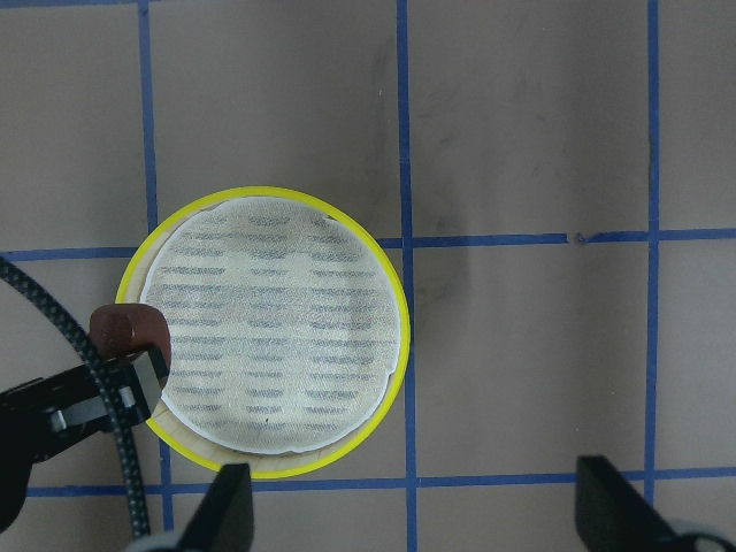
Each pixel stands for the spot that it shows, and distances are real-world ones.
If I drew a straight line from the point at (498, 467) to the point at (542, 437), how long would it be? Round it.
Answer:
approx. 5 cm
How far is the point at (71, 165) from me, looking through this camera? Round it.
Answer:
approx. 51 cm
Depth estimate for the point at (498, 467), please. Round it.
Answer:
approx. 53 cm
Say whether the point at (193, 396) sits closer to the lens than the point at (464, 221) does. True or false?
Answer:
true
